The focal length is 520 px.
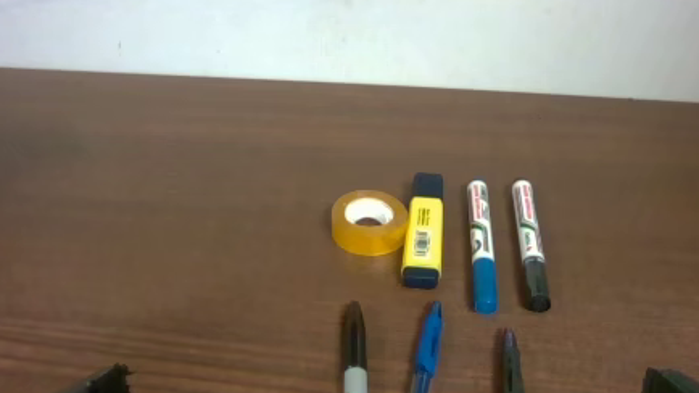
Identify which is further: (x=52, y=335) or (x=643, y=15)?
(x=643, y=15)

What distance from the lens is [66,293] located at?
34.8cm

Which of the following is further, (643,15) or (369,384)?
(643,15)

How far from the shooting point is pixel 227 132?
1.723 ft

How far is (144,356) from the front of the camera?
304 millimetres

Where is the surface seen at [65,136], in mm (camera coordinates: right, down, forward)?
(-272, -58, 524)

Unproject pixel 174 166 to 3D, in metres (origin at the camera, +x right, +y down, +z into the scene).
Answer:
(-0.152, -0.026, 0.474)

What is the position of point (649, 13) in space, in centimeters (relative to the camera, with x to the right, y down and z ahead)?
(32.3, -19.7, 53.6)

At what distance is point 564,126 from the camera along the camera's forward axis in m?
0.534

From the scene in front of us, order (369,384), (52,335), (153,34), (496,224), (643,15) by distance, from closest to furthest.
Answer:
(369,384) → (52,335) → (496,224) → (643,15) → (153,34)

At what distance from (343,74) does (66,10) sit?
1.058 feet

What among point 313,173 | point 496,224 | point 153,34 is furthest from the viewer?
point 153,34

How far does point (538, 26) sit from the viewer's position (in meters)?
0.561

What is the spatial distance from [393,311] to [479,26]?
37.4 cm

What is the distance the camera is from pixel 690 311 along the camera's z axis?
1.045 ft

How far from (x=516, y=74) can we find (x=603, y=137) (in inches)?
5.20

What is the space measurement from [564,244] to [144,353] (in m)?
0.291

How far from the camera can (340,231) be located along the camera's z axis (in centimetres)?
37.5

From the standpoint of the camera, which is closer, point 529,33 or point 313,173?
point 313,173

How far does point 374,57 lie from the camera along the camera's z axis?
23.78 inches

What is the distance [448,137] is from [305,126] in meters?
0.144

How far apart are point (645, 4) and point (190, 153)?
49.0cm

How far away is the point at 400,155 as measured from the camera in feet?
1.594
